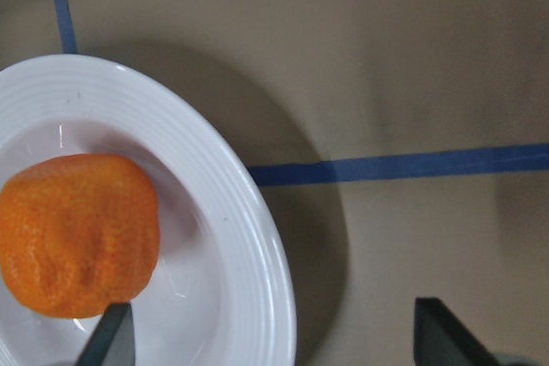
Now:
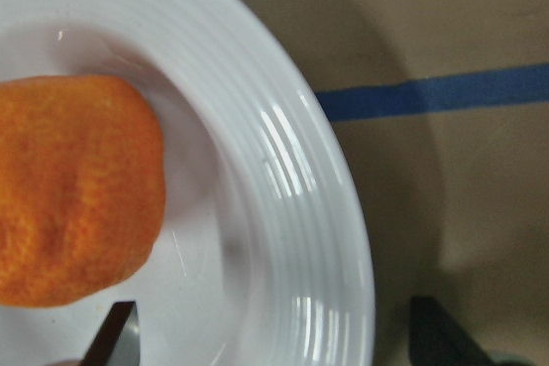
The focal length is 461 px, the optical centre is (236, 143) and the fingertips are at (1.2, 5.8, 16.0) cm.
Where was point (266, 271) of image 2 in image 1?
[229, 290]
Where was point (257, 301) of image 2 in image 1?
[224, 310]
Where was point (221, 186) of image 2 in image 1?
[198, 232]
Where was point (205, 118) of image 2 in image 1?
[185, 188]
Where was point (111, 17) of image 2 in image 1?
[121, 120]
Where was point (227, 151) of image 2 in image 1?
[200, 210]
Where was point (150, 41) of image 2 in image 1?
[147, 137]
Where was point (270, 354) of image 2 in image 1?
[233, 348]
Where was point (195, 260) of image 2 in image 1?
[182, 282]
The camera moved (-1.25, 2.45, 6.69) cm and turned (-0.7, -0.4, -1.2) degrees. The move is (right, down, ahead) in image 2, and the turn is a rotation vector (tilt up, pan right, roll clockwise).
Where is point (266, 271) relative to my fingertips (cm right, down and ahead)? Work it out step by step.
Same point in image 1: (229, 290)
Lens distortion: small
With the camera's turn undone = (229, 290) rotated by (0.7, 0.4, 1.2) degrees = (229, 284)
Shift in x = 229 - 266 = -37 px
Pixels from centre = 229 - 236 = -7 px
Depth = (focal length · move right - pixels from centre · move ahead) / shift = (461 · (-1.25) - (-7) · 6.69) / (-37) = (-576.25 - (-46.83)) / (-37) = -529.42 / (-37) = 14.3 cm
Right of the camera = (x - centre x) · depth / focal length = (266 - 236) · 14.3 / 461 = 0.9 cm
Down from the camera = (y - centre y) · depth / focal length = (271 - 143) · 14.3 / 461 = 4.0 cm
Offset = (right, down, depth) - fingertips = (0.9, 4.0, 14.3) - (1.2, 5.8, 16.0) = (-0.3, -1.8, -1.7) cm
Between the fingers? no
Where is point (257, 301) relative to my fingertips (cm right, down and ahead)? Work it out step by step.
Same point in image 1: (224, 310)
Lens distortion: small
With the camera's turn undone = (224, 310) rotated by (0.7, 0.4, 1.2) degrees = (224, 303)
Shift in x = 224 - 257 = -33 px
Pixels from centre = 224 - 236 = -12 px
Depth = (focal length · move right - pixels from centre · move ahead) / shift = (461 · (-1.25) - (-12) · 6.69) / (-33) = (-576.25 - (-80.28)) / (-33) = -495.97 / (-33) = 15.0 cm
Right of the camera = (x - centre x) · depth / focal length = (257 - 236) · 15.0 / 461 = 0.7 cm
Down from the camera = (y - centre y) · depth / focal length = (301 - 143) · 15.0 / 461 = 5.1 cm
Offset = (right, down, depth) - fingertips = (0.7, 5.1, 15.0) - (1.2, 5.8, 16.0) = (-0.5, -0.7, -1.0) cm
Between the fingers? yes
